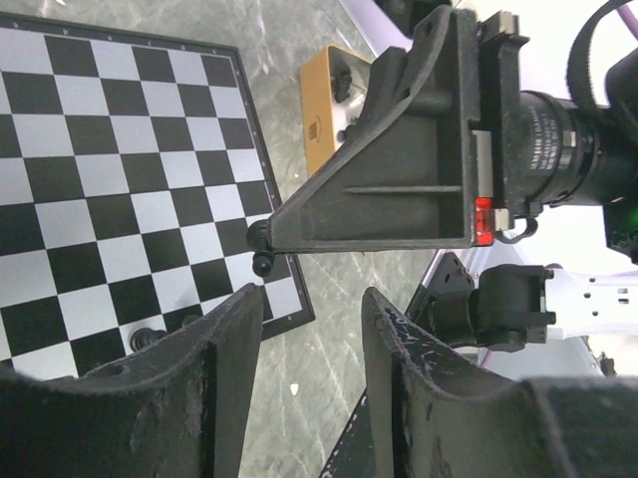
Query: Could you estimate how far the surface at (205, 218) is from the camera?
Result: 36.8 centimetres.
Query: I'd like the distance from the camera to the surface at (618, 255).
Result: 67.8 centimetres.
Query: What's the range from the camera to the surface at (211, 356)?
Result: 8.7 centimetres.
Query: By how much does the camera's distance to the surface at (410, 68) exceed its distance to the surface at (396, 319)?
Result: 7.4 centimetres.
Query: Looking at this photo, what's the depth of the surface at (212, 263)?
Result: 36.1 centimetres.
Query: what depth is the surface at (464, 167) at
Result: 17.3 centimetres.
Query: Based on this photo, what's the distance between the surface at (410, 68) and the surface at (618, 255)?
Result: 67.2 centimetres.
